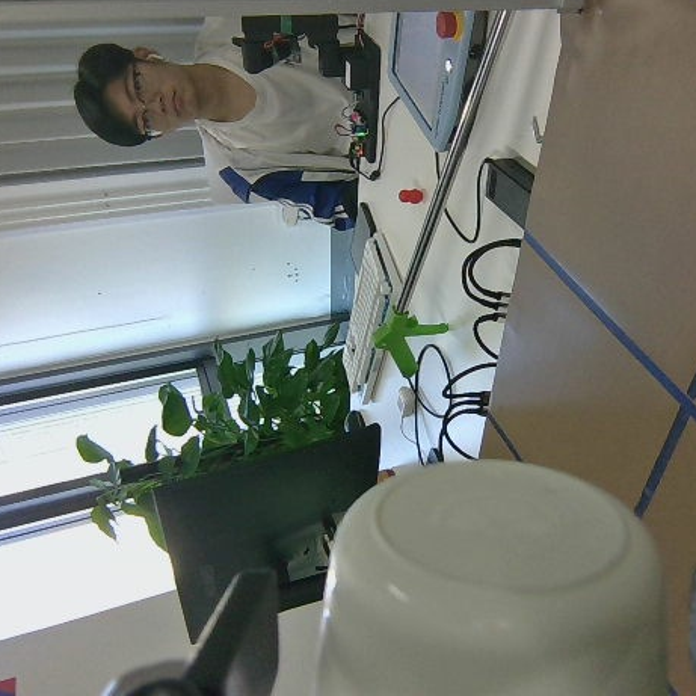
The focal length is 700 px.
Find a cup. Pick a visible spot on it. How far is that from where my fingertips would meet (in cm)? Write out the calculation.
Where the fingertips would meet: at (478, 586), depth: about 16.0 cm
Cup: at (483, 591), depth: about 10.2 cm
Ahead = object depth - fingertip depth = 10.2 - 16.0 = -5.8 cm
Right of the fingertips: about -0.4 cm
Down from the fingertips: about -2.0 cm
Total distance = sqrt(ahead^2 + right^2 + down^2) = sqrt((-5.8)^2 + (-0.4)^2 + (-2.0)^2) = 6.1 cm
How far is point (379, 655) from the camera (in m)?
0.105
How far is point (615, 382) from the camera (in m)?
0.575
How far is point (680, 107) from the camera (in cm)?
45.3
